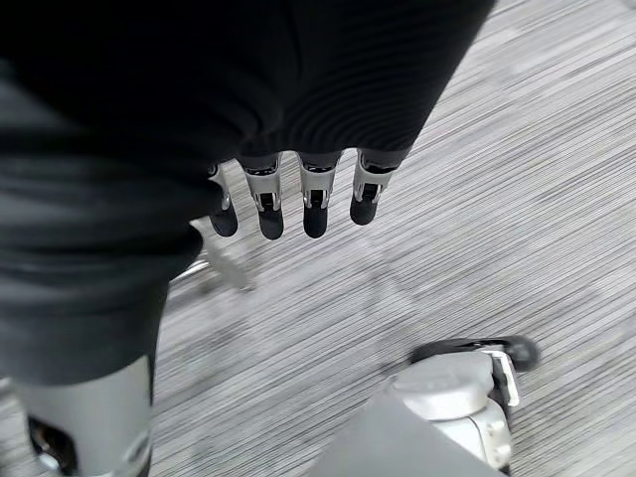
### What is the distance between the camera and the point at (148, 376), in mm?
It's about 86 mm away.

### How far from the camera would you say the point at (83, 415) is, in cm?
It's roughly 7.2 cm from the lens.

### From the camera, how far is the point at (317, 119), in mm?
Roughly 74 mm.

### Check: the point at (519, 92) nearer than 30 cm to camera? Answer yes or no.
No.

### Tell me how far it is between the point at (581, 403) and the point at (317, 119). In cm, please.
The distance is about 66.9 cm.

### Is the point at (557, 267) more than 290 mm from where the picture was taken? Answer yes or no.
Yes.

